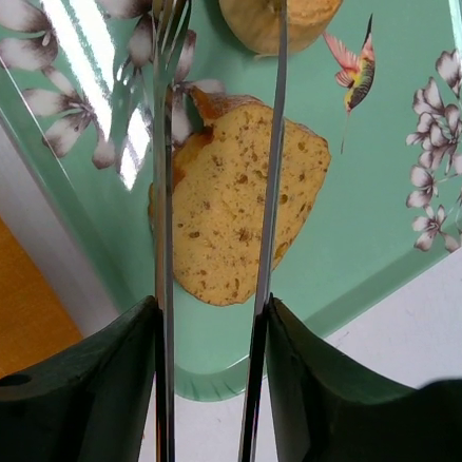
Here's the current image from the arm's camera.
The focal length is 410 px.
### Do you know how far the fingertips are from the slice @ [239, 200]?
A: 159 mm
B: 493 mm
C: 280 mm
D: 90 mm
D: 90 mm

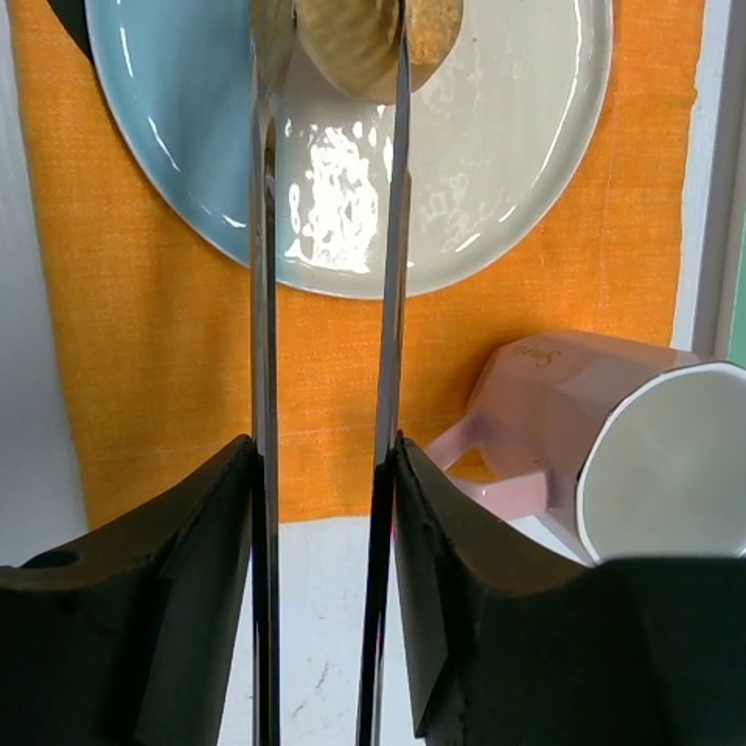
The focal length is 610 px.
### Do you know how far the fingertips are from the bread @ [350, 39]?
A: 131 mm
B: 83 mm
A: 131 mm

